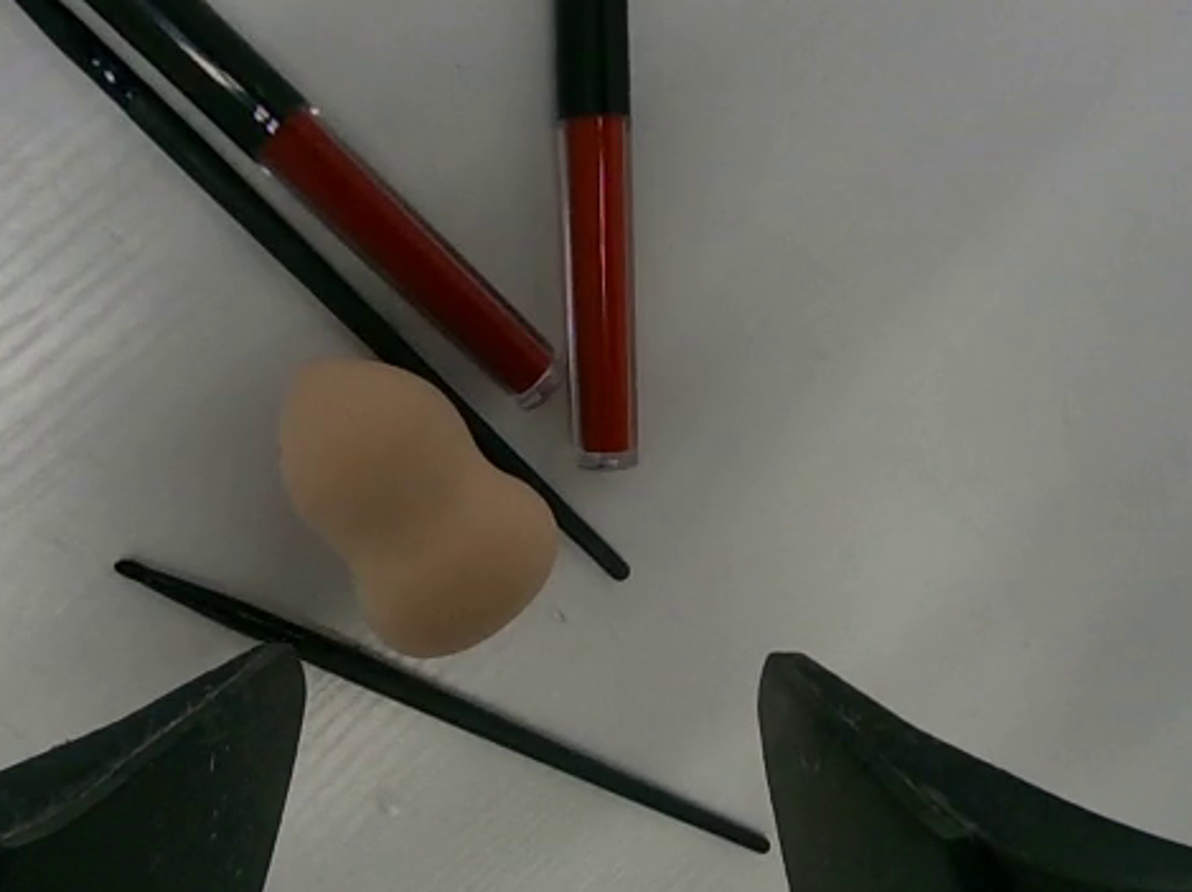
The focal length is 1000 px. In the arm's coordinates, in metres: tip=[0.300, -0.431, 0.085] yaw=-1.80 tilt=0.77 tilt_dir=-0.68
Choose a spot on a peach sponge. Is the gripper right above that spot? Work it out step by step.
Peach sponge: pixel (413, 509)
Where the gripper would land: (482, 627)
Offset right in the picture ≈ -0.010 m
Offset up in the picture ≈ 0.020 m
Picture right, in the arm's axes = (cos(yaw), sin(yaw)) = (cos(-1.80), sin(-1.80)) = (-0.227, -0.974)
Picture up, in the arm's axes = (-sin(yaw), cos(yaw)) = (0.974, -0.227)
Move = offset right × picture right + offset up × picture up = -0.010 × (-0.227, -0.974) + 0.020 × (0.974, -0.227) = (0.022, 0.005) m
New position = tip + move = (0.300, -0.431) + (0.022, 0.005) = (0.322, -0.426) m
Length of the move = √(0.022² + 0.005²) = 0.023 m
Lined up (within 0.02 m)? 0.023 ≥ 0.02, so no
